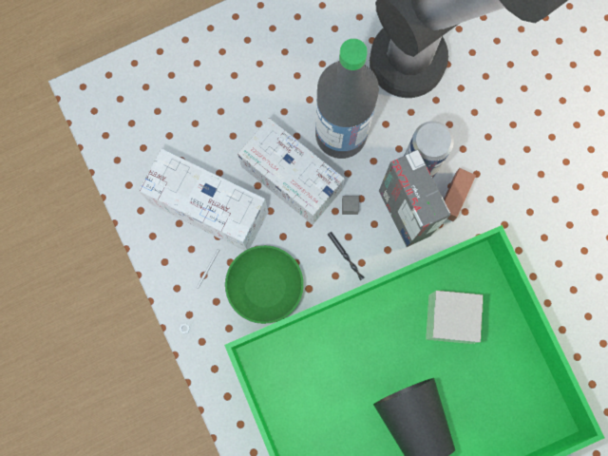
- how big is the box at pixel column 291, row 171 lengthwise
Give it in centimetres. Tell me briefly.
- The longest visible dimension of the box at pixel column 291, row 171 is 13.9 centimeters.
- depth of the can
Give it in centimetres. Tell me briefly.
- Relative to the camera, the can sits at a depth of 101.2 centimeters.
